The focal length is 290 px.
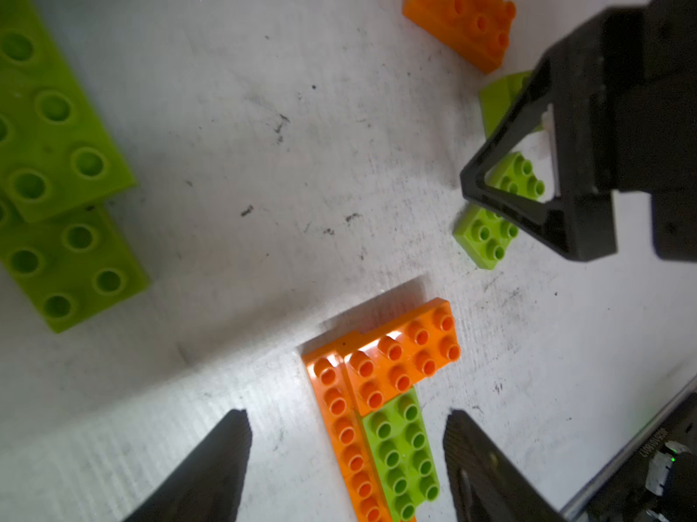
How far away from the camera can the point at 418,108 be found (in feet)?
0.514

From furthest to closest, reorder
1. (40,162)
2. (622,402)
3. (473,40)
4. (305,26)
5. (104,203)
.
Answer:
(622,402)
(473,40)
(305,26)
(104,203)
(40,162)

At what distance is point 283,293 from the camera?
0.138m

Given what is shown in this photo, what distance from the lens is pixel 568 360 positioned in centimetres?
22.8

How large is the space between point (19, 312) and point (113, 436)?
5.6cm

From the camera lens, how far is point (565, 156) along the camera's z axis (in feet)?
0.330

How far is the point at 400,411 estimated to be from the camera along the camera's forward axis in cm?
14.5

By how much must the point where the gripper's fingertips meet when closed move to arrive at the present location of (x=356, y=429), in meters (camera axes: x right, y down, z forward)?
(0.005, 0.030, 0.054)

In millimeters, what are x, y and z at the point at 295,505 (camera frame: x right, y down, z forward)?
(-28, 118, 151)

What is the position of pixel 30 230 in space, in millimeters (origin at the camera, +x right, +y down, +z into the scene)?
(-102, -9, 92)

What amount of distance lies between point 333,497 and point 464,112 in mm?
214

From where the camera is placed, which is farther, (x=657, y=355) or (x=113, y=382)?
(x=657, y=355)

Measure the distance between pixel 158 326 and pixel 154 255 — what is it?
0.027m

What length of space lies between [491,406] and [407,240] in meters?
0.128

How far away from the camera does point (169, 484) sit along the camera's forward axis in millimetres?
64

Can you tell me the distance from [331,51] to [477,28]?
77mm

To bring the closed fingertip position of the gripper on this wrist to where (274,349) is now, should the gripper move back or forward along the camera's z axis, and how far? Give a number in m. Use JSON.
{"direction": "forward", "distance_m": 0.043}

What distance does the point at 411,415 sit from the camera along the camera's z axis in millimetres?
147

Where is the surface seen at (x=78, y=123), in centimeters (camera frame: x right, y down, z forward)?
(-8.3, -4.0, 8.9)

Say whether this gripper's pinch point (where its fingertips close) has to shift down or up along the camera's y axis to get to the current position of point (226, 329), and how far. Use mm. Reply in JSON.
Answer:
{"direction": "up", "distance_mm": 22}

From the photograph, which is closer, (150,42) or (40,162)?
(40,162)

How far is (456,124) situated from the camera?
6.58 inches

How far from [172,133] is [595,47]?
0.480ft

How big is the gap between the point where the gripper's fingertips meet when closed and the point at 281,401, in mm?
59

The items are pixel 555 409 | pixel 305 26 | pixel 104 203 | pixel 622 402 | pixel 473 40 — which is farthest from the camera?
pixel 622 402

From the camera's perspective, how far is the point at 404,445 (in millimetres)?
150

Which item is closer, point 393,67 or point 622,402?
point 393,67
